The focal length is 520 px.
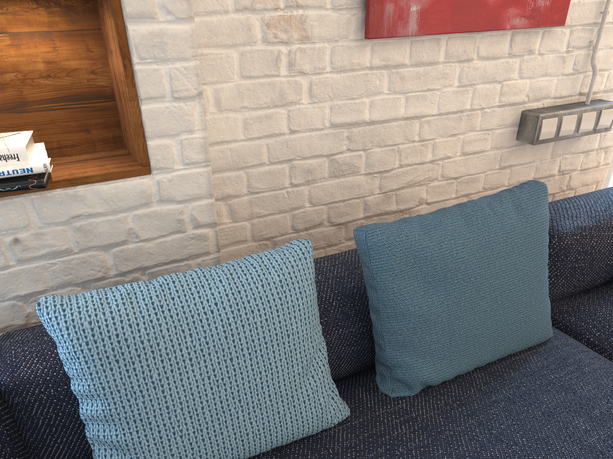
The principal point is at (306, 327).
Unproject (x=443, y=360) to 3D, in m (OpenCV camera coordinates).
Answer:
(0.32, 0.08, 1.22)

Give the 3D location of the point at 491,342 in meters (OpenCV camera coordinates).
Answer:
(0.45, 0.04, 1.27)

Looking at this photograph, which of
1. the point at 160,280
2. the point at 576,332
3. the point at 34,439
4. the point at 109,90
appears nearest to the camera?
the point at 160,280

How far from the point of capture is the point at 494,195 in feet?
4.12

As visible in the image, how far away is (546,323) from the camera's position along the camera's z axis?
1359mm

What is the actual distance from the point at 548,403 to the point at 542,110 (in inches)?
44.0

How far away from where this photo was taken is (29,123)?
45.3 inches

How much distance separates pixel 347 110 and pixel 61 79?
746 mm

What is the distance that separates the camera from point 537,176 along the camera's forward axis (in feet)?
6.55

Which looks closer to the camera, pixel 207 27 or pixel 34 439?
pixel 34 439

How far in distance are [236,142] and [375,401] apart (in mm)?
770

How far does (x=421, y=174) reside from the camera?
5.68ft

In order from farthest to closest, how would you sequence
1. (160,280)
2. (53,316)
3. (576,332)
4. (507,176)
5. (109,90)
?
(507,176)
(576,332)
(109,90)
(160,280)
(53,316)

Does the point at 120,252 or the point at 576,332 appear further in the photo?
the point at 576,332

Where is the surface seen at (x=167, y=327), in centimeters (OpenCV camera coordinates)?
(-24, 0, 92)

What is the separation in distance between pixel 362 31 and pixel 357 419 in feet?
3.37

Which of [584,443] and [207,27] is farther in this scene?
[207,27]

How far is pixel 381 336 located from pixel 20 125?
93 cm

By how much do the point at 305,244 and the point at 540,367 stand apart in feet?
2.28

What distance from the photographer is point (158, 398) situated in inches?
36.5

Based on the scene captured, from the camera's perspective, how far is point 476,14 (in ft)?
4.90

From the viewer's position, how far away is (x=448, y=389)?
1.25 meters

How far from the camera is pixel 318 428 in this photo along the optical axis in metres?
1.10
